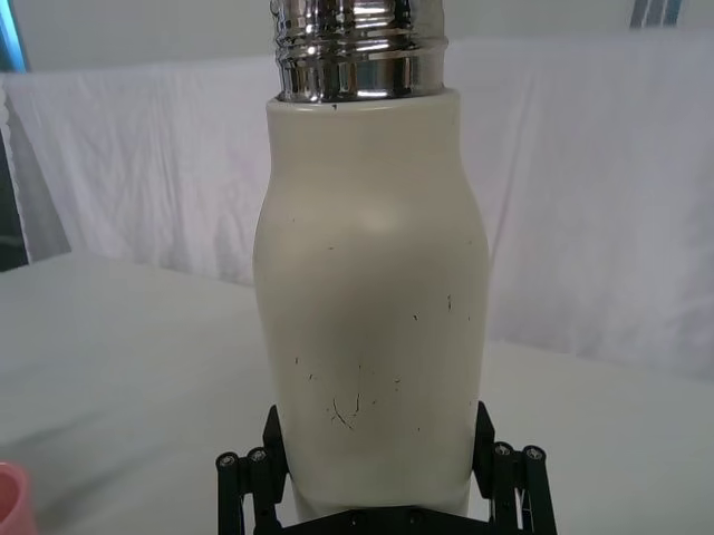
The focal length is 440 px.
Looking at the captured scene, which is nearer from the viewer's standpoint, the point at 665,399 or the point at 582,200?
the point at 665,399

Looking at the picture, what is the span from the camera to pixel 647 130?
419 millimetres

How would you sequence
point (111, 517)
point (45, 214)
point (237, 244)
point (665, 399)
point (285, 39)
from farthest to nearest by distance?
point (45, 214)
point (237, 244)
point (665, 399)
point (111, 517)
point (285, 39)

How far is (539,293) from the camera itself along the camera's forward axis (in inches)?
20.39

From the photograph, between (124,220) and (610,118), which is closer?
(610,118)

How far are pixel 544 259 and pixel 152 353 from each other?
458 mm

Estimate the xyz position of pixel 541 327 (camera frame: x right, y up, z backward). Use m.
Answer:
(0.219, -0.064, -0.532)

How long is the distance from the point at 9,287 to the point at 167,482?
56.0 cm

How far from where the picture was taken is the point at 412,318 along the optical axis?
107 mm

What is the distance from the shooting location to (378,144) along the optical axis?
95 mm

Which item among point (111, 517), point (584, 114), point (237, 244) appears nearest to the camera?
point (111, 517)

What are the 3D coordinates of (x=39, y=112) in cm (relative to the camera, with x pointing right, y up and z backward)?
(-60.4, 30.6, -81.7)

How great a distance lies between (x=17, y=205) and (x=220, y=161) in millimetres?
541

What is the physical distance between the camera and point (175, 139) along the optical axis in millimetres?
694

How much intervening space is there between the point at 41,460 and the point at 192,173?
0.47 meters

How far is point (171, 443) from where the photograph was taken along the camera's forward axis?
361 mm

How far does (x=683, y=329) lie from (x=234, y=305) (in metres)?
0.54

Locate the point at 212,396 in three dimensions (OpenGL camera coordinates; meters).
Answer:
(-0.142, -0.116, -0.417)

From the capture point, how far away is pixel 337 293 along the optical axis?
103 mm

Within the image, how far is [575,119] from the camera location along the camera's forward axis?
0.44 m

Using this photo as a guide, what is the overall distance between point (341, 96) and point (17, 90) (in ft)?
3.35

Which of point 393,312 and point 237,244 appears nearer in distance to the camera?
point 393,312

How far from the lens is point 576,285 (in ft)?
1.63
